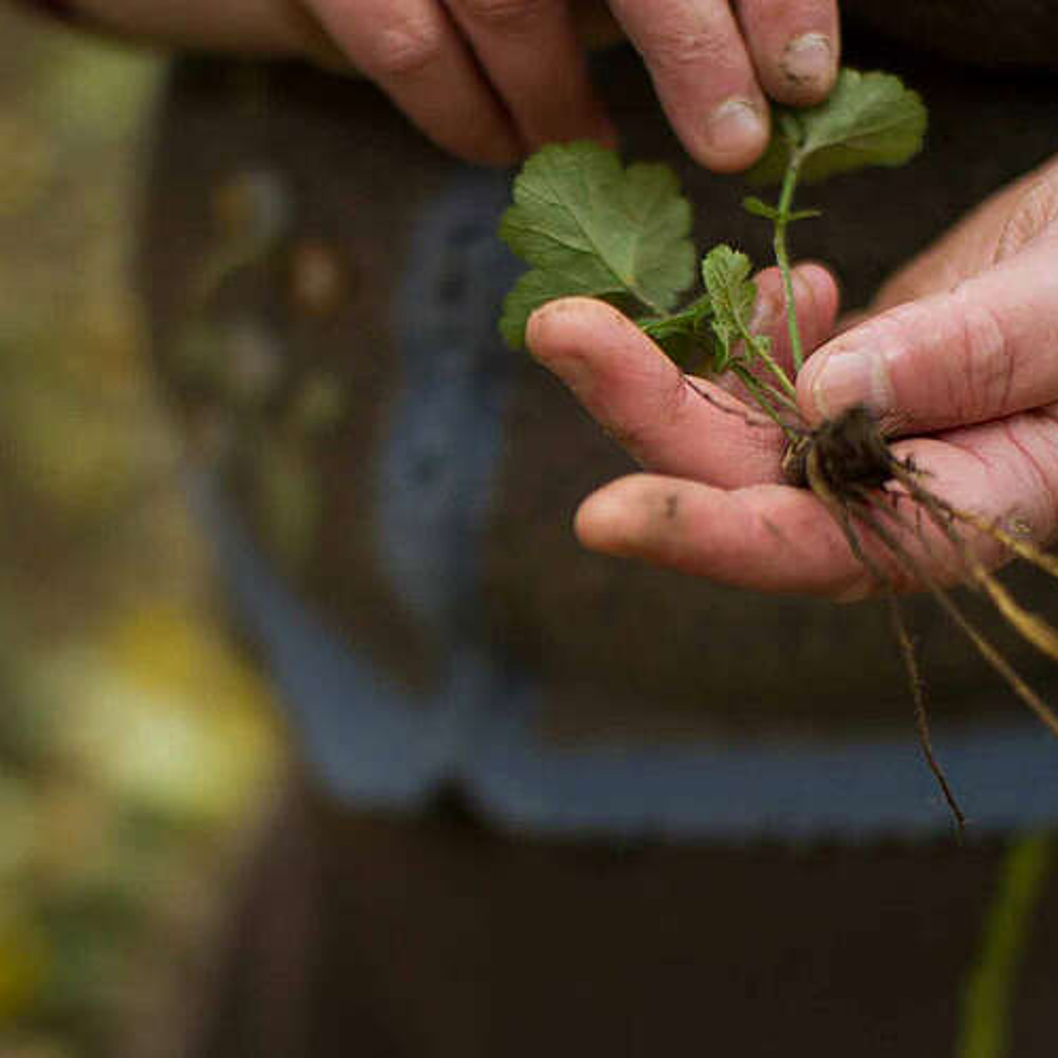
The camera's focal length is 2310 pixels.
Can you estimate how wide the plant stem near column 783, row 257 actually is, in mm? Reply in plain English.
The plant stem near column 783, row 257 is roughly 2 mm across.
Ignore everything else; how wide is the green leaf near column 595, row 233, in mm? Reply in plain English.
A gripper closing on the green leaf near column 595, row 233 needs an opening of about 33 mm.
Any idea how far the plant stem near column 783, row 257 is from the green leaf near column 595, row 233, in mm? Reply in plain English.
Measured point to point, the plant stem near column 783, row 257 and the green leaf near column 595, row 233 are 35 mm apart.
